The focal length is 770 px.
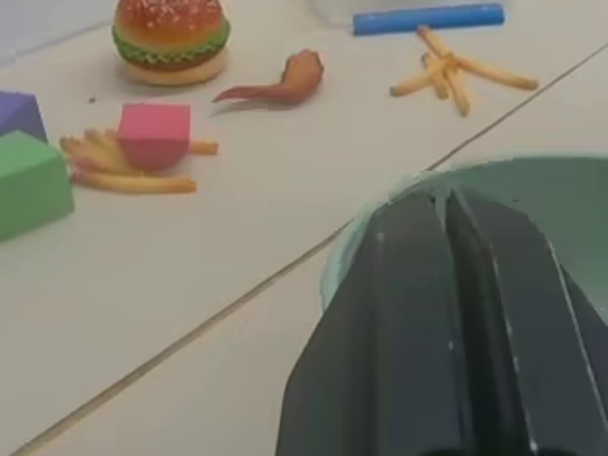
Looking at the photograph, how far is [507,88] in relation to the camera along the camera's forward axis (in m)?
0.596

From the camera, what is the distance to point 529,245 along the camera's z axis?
0.075m

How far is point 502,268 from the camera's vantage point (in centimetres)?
7.0

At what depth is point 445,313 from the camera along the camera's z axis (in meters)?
0.067

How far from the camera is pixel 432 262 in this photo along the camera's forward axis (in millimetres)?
73

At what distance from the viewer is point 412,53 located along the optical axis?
25.79 inches

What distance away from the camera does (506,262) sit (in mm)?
71
